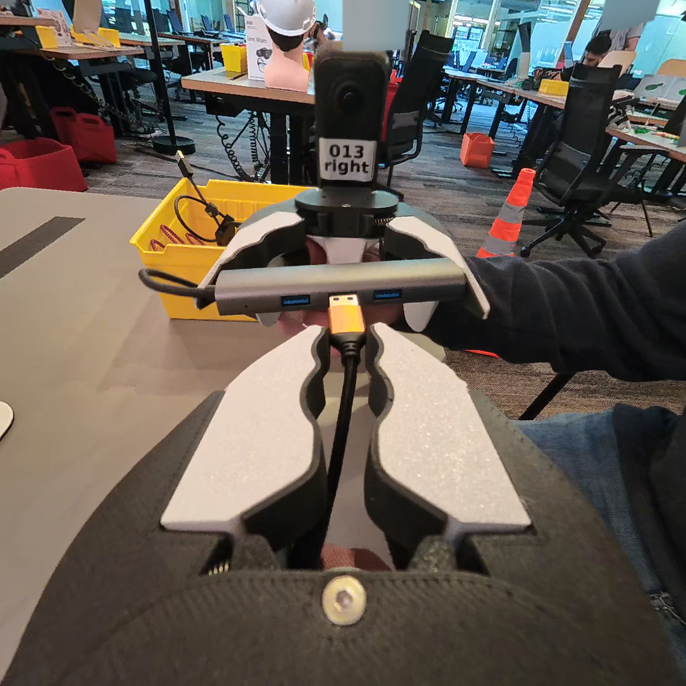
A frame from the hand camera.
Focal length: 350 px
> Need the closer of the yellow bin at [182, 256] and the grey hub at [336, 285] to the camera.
The nearer one is the grey hub.
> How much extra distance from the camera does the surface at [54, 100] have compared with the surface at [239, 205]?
2.240 meters.
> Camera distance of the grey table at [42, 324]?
Somewhere near 0.403 meters.
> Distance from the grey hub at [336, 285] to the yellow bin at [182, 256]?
I'd say 0.273 meters.
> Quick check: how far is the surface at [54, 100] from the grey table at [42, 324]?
Roughly 3.506 meters in a straight line.
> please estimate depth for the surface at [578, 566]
The camera is 0.054 meters from the surface at [578, 566].
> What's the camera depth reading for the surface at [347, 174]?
Roughly 0.263 meters.
